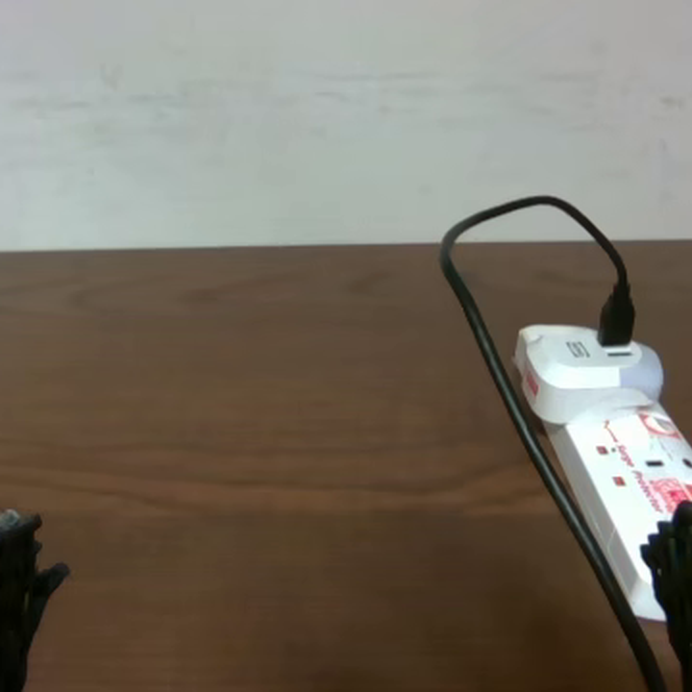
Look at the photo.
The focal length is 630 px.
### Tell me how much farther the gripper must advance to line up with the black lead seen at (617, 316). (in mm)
245 mm

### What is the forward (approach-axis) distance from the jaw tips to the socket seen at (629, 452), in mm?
196 mm

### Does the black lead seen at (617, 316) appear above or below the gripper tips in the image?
above

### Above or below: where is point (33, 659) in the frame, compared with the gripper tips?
below

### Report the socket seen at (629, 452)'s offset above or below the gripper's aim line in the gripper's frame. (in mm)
112 mm down

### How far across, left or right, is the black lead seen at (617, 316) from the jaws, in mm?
153 mm right

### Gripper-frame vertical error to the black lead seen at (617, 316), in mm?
57 mm down

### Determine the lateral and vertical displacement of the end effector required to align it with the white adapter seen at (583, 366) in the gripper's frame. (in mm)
133 mm right; 80 mm down

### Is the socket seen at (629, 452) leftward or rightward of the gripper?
right

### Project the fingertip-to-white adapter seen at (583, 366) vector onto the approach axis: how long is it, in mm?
230 mm

